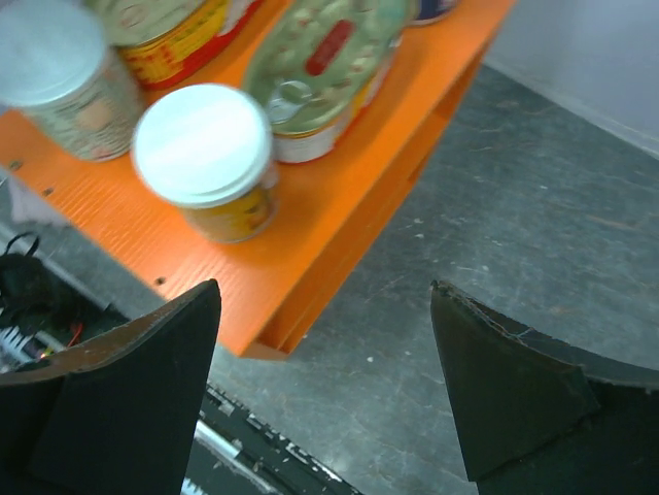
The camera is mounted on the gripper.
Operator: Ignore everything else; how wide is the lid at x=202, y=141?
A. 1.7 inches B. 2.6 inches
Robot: B. 2.6 inches
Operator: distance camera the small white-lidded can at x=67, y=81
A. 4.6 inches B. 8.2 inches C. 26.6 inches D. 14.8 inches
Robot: B. 8.2 inches
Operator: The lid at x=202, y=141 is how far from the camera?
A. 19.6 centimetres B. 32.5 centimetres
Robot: A. 19.6 centimetres
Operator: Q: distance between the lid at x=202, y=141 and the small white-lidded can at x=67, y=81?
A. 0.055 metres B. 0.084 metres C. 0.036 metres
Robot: B. 0.084 metres
